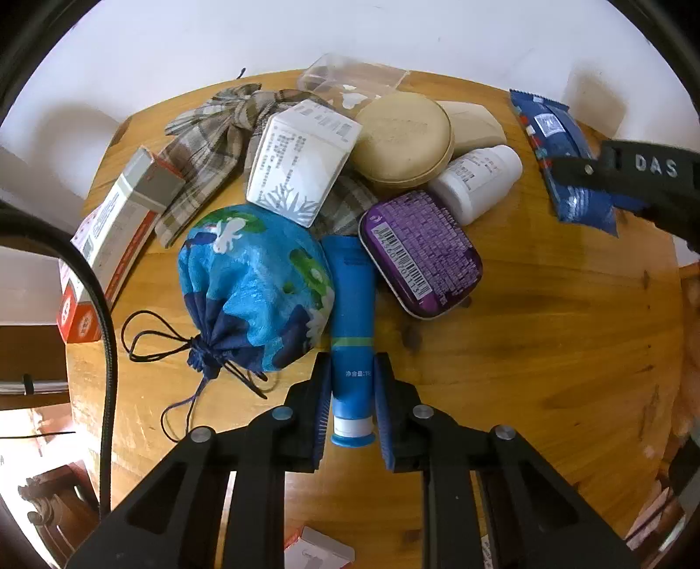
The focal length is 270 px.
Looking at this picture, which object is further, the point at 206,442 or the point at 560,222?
the point at 560,222

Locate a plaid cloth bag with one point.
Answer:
(210, 140)

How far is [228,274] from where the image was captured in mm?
93

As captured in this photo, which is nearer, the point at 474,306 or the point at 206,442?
the point at 206,442

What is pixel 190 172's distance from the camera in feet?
0.476

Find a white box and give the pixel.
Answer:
(302, 162)

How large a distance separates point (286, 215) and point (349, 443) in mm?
106

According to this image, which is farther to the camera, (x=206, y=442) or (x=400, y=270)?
(x=400, y=270)

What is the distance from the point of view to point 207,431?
63 millimetres

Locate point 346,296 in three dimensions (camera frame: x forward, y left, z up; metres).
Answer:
(0.116, 0.001, -0.002)

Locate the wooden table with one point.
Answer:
(547, 333)

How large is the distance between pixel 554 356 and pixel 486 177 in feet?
0.357

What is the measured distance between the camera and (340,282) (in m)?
0.117

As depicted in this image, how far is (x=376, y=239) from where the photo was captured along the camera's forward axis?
110 millimetres

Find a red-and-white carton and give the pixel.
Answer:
[109,245]

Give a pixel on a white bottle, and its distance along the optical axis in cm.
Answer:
(477, 184), 11.4 cm

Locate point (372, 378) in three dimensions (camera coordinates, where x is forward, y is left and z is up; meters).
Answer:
(0.110, -0.010, -0.037)

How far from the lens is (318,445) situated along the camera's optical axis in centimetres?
7.0

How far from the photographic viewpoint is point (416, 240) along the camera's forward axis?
0.111 metres

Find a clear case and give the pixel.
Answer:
(350, 79)

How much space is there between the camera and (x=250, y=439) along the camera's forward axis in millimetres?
62

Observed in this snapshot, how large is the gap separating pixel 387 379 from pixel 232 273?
0.070m

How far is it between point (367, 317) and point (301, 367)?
0.149ft
